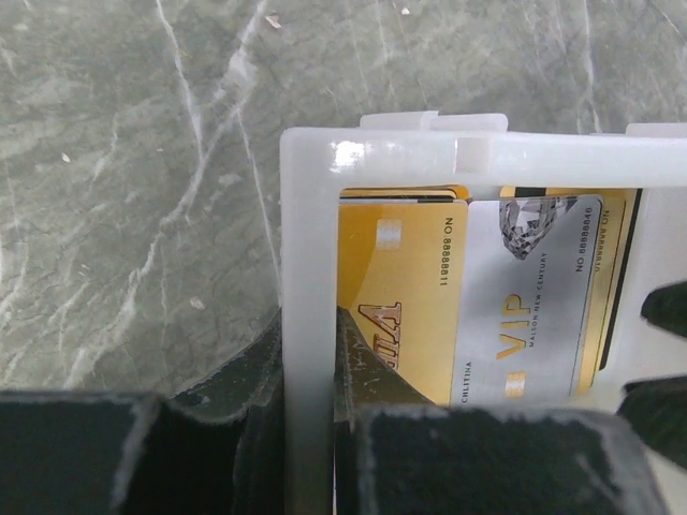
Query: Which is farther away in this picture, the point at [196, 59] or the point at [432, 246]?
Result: the point at [196, 59]
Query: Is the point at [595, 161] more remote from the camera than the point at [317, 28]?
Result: nope
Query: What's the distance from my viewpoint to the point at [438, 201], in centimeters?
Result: 15.4 cm
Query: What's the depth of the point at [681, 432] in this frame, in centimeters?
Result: 10.3 cm
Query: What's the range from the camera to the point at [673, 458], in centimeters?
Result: 10.5 cm
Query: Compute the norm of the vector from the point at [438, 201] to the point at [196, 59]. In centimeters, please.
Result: 12.9 cm
